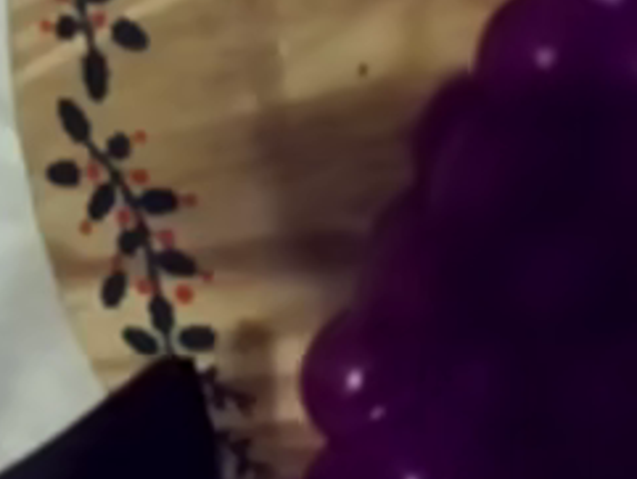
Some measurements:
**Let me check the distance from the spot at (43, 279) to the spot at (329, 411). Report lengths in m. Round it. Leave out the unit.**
0.11

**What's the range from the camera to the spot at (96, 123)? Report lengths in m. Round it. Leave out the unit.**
0.19

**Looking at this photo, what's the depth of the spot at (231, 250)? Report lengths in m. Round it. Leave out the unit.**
0.19

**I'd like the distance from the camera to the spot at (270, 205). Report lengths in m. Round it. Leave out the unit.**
0.18

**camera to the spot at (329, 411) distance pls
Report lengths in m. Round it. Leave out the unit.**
0.14

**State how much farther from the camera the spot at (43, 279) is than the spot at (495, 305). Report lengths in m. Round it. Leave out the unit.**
0.10

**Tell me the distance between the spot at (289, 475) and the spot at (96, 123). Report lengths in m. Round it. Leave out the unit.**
0.08

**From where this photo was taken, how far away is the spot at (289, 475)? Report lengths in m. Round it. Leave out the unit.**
0.19

